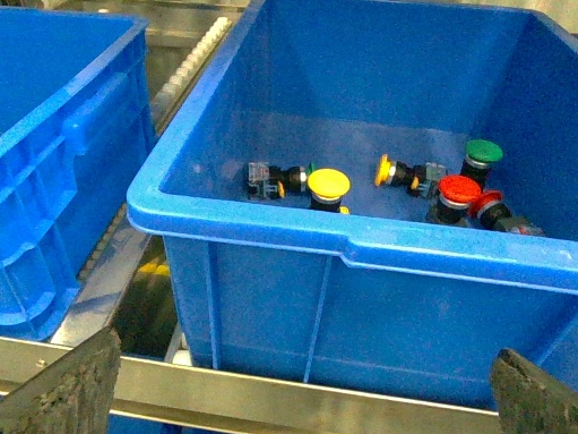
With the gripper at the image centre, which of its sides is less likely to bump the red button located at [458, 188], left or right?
Left
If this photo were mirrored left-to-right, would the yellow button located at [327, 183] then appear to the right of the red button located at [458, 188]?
Yes
